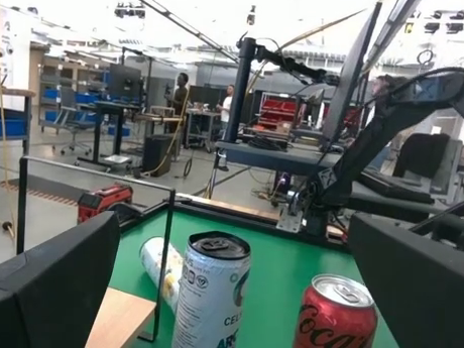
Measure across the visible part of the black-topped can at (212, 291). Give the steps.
True size ≈ 5.2 cm
Edges: (180, 287), (243, 296)
Apparent size = sqrt((243 - 180)^2 + (296 - 287)^2) = 64 px
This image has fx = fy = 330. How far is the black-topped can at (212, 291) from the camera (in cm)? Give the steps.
Depth = focal length * true size / apparent size = 330 * 5.2 / 64 = 26.8 cm
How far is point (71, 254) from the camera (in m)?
0.08
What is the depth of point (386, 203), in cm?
101.7
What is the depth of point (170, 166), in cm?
497.9
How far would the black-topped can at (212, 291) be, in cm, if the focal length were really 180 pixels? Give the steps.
Depth = focal length * true size / apparent size = 180 * 5.2 / 64 = 14.6 cm
